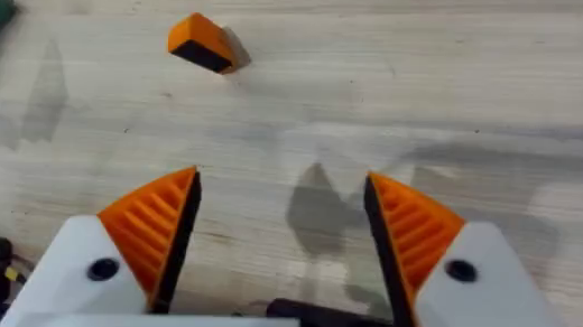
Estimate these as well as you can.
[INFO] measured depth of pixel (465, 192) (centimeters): 31.7
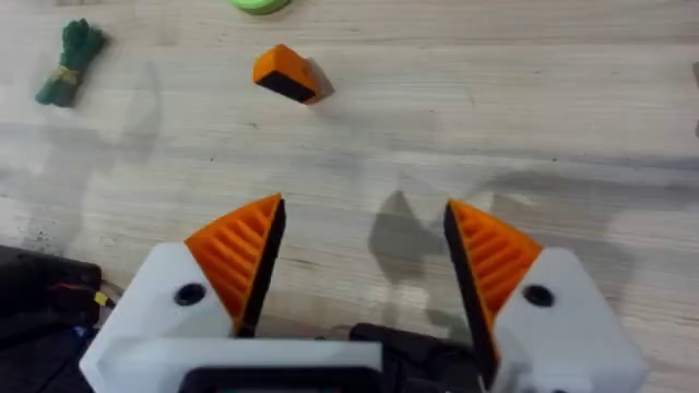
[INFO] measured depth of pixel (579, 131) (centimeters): 30.2
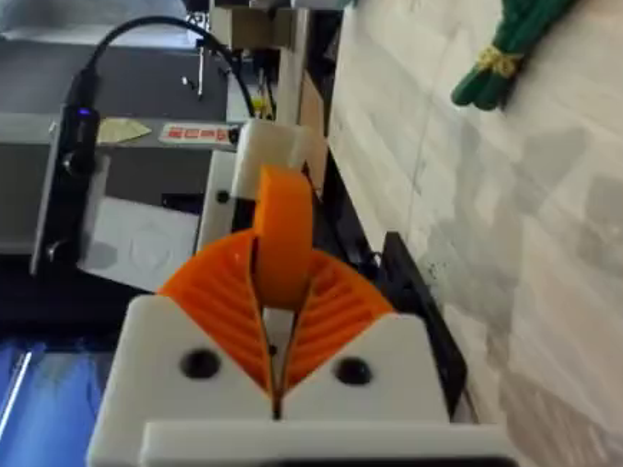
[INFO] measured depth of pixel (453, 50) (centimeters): 43.1
